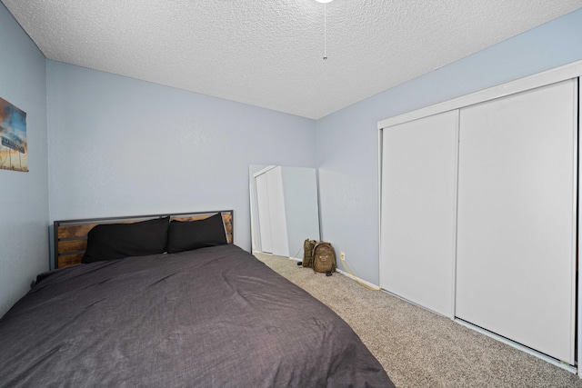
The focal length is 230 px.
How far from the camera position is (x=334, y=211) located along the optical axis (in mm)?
3490

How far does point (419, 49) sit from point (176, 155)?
8.72 ft

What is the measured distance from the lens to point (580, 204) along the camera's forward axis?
1.53 meters

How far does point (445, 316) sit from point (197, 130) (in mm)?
3339

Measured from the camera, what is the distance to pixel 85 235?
2.18 m

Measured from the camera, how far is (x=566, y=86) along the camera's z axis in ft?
5.14

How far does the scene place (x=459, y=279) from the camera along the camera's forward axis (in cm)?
213

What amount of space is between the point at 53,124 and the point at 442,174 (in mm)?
3702

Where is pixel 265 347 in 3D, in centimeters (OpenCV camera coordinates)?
(-10, 64, 95)

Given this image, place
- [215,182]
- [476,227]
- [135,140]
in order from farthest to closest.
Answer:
1. [215,182]
2. [135,140]
3. [476,227]

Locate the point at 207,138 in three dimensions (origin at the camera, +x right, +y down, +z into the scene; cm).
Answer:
(-104, -70, 286)

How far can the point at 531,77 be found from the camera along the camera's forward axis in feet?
5.53

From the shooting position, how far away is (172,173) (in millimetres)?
2648

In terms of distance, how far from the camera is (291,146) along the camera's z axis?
358cm

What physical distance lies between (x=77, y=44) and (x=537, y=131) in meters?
3.65

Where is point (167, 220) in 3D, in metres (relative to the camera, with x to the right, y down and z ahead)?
(-1.33, 0.28, 2.47)

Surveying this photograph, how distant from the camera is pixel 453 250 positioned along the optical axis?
2.17 meters

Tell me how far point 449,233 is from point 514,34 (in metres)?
1.69

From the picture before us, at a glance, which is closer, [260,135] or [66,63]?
[66,63]

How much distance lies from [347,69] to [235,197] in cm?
200

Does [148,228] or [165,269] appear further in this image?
[148,228]

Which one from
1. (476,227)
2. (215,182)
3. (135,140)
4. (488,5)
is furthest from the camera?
(215,182)

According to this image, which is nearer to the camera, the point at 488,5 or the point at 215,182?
the point at 488,5
